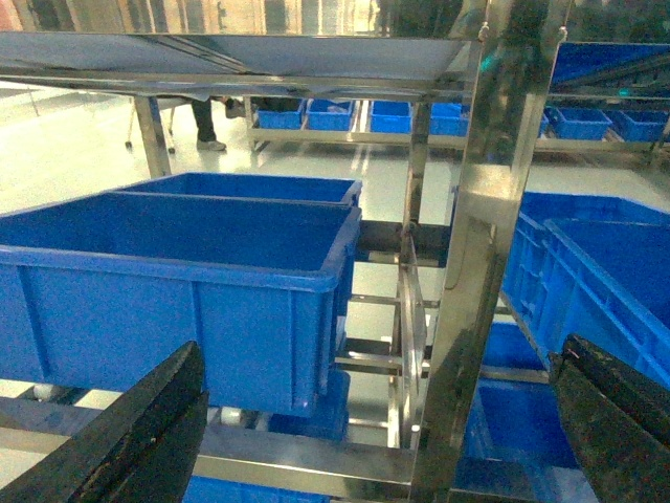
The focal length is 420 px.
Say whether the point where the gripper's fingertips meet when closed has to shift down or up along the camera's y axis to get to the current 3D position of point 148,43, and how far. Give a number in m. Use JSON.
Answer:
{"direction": "up", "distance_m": 0.178}

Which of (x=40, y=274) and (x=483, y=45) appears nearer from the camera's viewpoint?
(x=483, y=45)

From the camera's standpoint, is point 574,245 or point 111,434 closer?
point 111,434

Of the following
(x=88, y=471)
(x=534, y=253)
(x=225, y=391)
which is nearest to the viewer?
(x=88, y=471)

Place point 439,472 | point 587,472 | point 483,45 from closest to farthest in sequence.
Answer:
point 587,472 < point 483,45 < point 439,472

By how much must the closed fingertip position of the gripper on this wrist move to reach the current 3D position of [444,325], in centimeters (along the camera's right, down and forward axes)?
(6.1, 2.2, 19.8)

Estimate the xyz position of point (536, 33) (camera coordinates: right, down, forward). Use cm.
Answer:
(9.2, -11.0, 20.1)

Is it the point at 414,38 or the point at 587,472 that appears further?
the point at 414,38

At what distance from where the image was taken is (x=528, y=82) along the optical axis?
0.21 meters

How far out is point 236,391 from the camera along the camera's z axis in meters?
0.46

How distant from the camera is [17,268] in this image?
43.0 centimetres

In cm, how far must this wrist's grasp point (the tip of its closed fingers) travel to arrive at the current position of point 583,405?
4.5

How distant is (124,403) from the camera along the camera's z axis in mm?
76

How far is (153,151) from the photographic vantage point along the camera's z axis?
104.7cm

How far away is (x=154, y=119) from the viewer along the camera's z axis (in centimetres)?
101.5

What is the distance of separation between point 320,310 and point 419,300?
0.38 metres

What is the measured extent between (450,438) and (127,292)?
0.34 m

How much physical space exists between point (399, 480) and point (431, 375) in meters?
0.15

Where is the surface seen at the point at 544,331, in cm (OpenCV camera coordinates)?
(27.7, 9.6, 58.6)

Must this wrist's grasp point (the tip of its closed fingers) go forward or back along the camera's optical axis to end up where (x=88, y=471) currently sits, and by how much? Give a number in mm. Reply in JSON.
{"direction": "back", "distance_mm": 39}

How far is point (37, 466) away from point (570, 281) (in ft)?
1.79

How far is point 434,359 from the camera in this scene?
31.5cm

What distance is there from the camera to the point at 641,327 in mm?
363

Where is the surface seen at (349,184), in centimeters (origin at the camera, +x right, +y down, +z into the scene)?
(1.0, -18.5, 101.6)

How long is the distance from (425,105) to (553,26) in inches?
30.35

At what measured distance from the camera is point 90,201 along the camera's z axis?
72.6cm

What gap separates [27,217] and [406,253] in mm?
749
